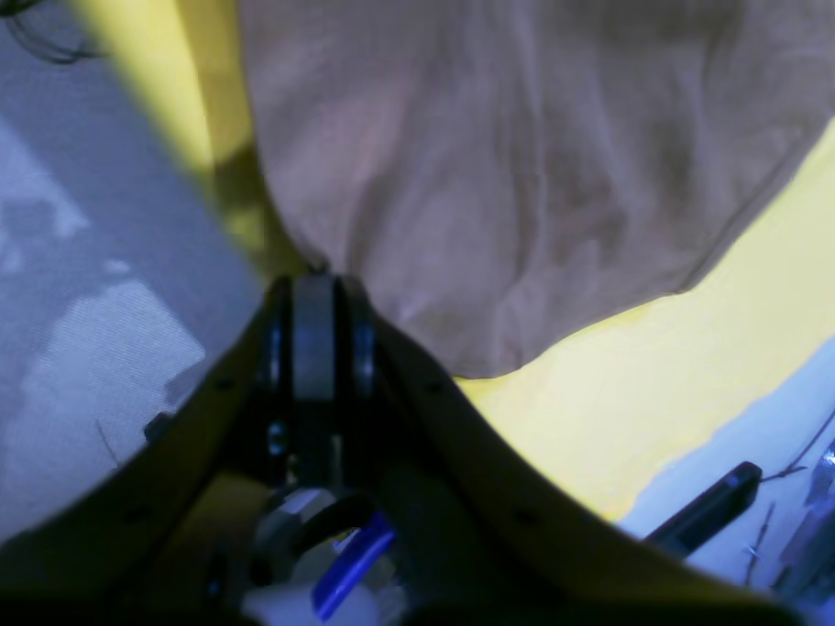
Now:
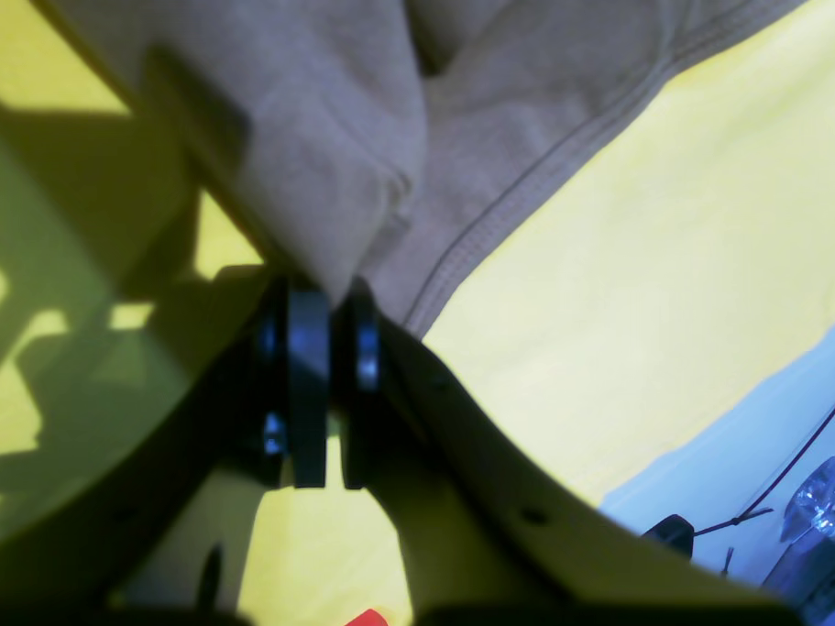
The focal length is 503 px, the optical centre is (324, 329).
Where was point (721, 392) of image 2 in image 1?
[796, 349]
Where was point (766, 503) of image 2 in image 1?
[803, 461]
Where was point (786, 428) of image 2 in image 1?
[827, 389]
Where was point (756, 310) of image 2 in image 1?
[829, 282]
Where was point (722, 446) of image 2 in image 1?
[786, 398]
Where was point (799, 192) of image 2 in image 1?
out of view
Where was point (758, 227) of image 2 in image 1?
out of view
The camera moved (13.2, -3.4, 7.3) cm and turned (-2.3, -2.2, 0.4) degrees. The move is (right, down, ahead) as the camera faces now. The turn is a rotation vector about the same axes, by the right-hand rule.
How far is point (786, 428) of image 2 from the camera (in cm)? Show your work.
In image 1: (827, 389)
Lens distortion: too large to triangulate
Depth ≈ 32.7 cm
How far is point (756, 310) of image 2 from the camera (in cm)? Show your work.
In image 1: (829, 282)
Lens distortion: too large to triangulate
Depth ≈ 21.6 cm
